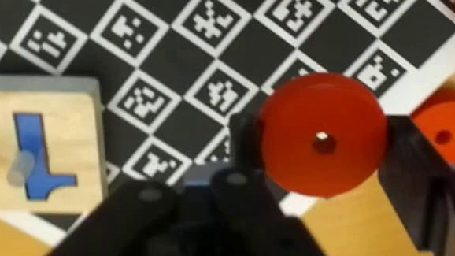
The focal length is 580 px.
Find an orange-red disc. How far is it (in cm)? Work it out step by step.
Pixel: (321, 113)
Edge pixels: (323, 73), (323, 197)
Size in pixels = 197 - 73 = 124 px
Actual size ≈ 3.6 cm
Distance = focal length · actual size / size in pixels = 580 · 3.6 / 124 = 16.8 cm
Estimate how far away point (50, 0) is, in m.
0.192
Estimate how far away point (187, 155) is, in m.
0.221
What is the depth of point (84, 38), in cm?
19.8
